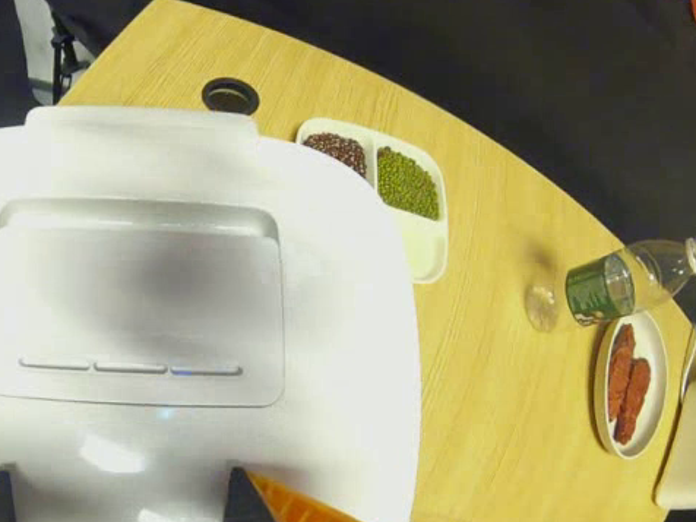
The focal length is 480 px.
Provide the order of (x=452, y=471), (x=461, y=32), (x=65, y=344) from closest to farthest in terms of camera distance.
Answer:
(x=65, y=344), (x=452, y=471), (x=461, y=32)

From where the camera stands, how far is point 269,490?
0.423ft

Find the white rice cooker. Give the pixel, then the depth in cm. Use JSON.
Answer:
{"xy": [129, 353], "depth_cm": 14.3}

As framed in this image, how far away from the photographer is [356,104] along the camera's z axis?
1.586ft

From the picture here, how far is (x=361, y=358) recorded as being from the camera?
181 mm

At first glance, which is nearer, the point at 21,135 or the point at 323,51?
the point at 21,135

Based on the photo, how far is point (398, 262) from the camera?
0.679 ft

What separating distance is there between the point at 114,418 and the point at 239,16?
63.4 cm

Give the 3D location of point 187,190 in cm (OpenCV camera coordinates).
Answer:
(-6.1, -3.2, 17.3)

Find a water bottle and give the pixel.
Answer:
(619, 281)

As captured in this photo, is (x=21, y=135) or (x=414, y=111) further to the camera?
(x=414, y=111)

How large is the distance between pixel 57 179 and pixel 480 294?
0.390 meters

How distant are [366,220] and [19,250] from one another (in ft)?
0.474

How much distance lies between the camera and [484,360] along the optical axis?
1.400 ft

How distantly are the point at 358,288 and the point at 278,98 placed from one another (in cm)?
32.7

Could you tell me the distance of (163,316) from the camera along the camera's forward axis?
0.503 ft

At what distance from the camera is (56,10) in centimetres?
65.3

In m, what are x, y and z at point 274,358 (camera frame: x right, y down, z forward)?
(-0.026, 0.040, 0.165)

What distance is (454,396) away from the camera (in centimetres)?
39.5
